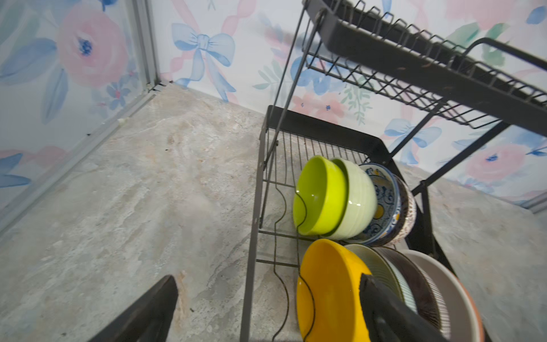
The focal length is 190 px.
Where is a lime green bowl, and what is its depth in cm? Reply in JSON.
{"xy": [314, 187], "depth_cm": 30.7}
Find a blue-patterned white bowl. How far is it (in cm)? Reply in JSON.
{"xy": [382, 223], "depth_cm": 24.7}
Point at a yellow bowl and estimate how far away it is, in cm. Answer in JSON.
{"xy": [331, 268], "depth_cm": 20.4}
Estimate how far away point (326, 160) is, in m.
0.253
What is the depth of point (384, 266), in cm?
18.4
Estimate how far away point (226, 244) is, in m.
0.263
